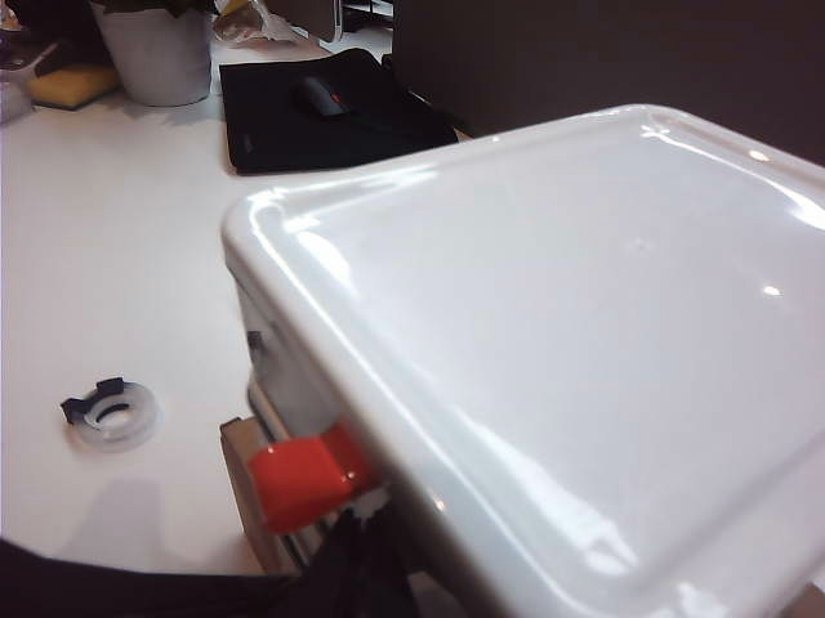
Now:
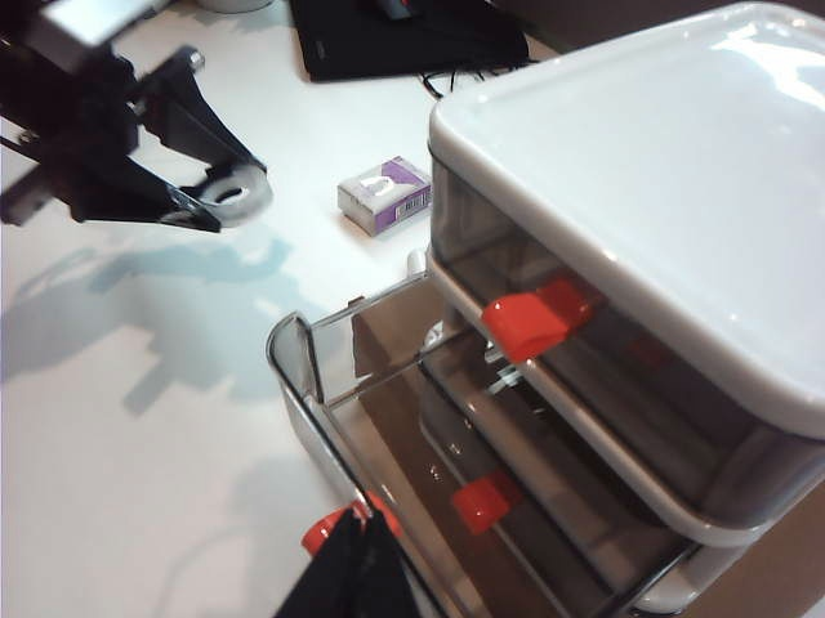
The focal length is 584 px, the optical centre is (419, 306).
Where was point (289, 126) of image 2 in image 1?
[207, 220]
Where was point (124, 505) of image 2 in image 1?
out of view
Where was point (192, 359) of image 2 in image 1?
[57, 489]
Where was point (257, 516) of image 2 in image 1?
out of view
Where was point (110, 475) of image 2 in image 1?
out of view
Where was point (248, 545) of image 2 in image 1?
out of view
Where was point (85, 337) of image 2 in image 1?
out of view
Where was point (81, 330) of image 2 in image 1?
out of view
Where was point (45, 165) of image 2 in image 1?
out of view
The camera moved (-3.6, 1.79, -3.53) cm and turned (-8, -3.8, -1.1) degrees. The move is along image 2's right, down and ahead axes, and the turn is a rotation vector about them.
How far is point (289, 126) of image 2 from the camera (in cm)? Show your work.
In image 1: (207, 220)
Lens distortion: small
With the camera's turn undone = (207, 220) rotated by (8, 3.8, 1.1) degrees = (247, 133)
Parallax in x = 247 - 289 = -42 px
Pixels from centre = 247 - 419 = -172 px
Depth = (focal length * move right - pixels from centre * move ahead) / parallax = (584 * (-3.6) - (-172) * (-3.53)) / (-42) = (-2102.4 - 607.16) / (-42) = -2709.56 / (-42) = 64.5 cm
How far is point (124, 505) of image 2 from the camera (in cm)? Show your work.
In image 1: out of view, so can't triangulate
Depth by eye ~ 34.3 cm
